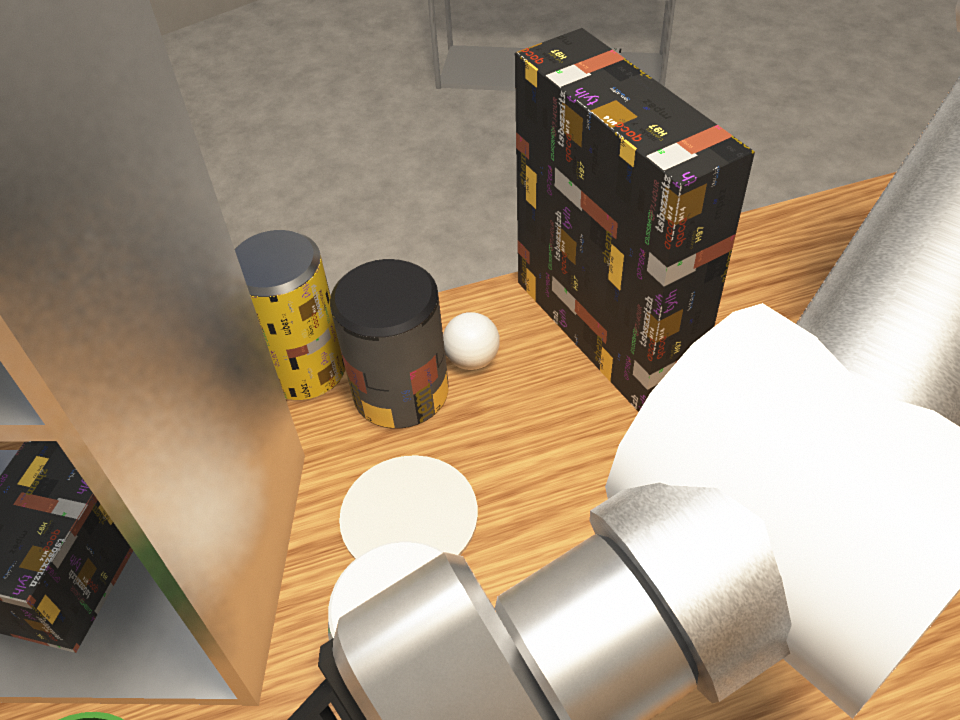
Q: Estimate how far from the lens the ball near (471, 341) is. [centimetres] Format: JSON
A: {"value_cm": 66}
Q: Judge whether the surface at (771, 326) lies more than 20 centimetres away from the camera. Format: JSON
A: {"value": true}
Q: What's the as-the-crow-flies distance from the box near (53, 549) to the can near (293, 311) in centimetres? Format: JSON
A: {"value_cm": 21}
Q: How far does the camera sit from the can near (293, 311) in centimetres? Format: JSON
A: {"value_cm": 61}
